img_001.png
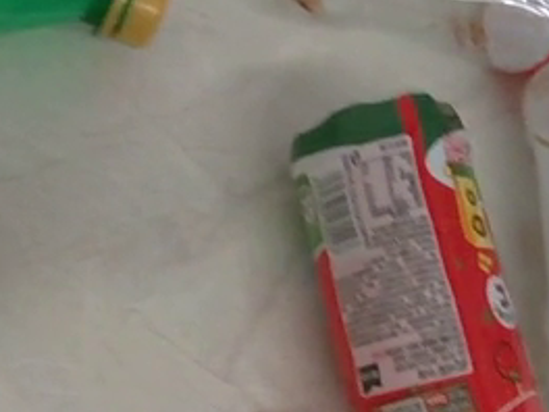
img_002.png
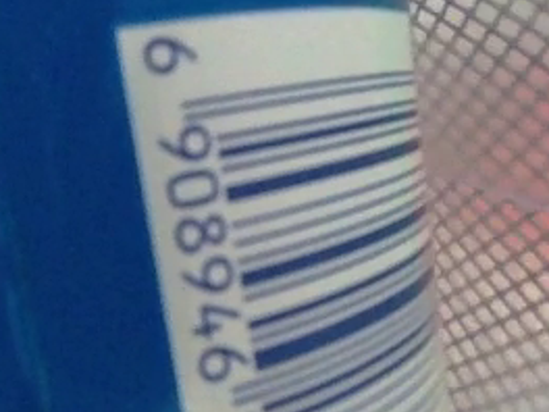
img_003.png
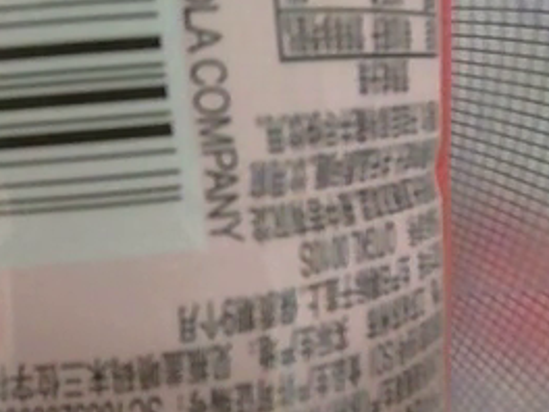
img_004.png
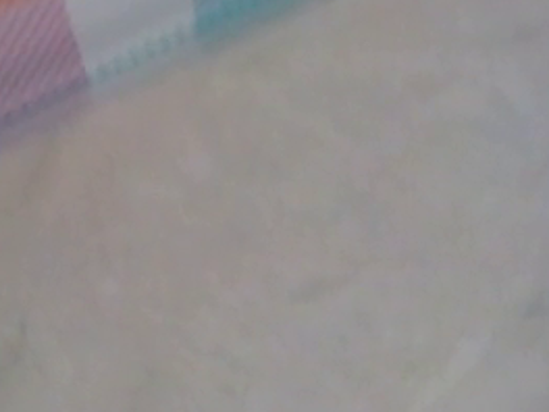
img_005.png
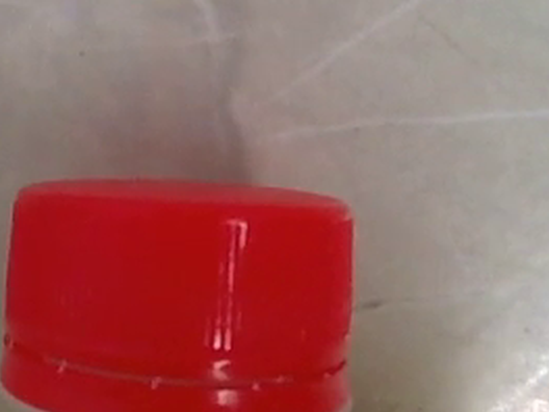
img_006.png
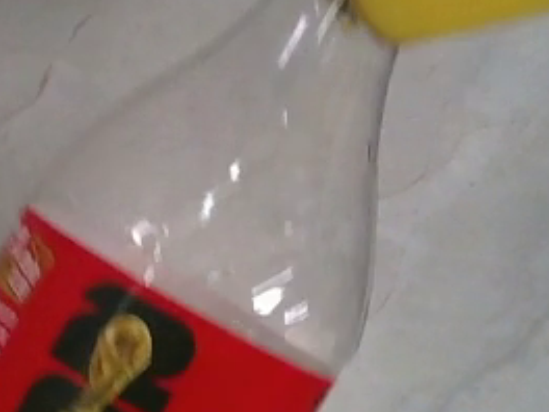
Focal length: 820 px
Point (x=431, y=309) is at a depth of 0.325 metres.
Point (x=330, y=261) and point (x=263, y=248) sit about 0.014 metres from each other.
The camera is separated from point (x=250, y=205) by 0.138 metres.
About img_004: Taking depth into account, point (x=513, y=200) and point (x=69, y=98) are 0.291 metres apart.
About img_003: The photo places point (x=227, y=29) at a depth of 0.050 metres.
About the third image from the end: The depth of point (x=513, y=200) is 0.511 metres.
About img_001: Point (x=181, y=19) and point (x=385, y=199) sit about 0.121 metres from each other.
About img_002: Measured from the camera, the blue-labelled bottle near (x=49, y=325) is 0.051 metres away.
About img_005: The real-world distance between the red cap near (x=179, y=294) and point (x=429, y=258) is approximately 0.035 metres.
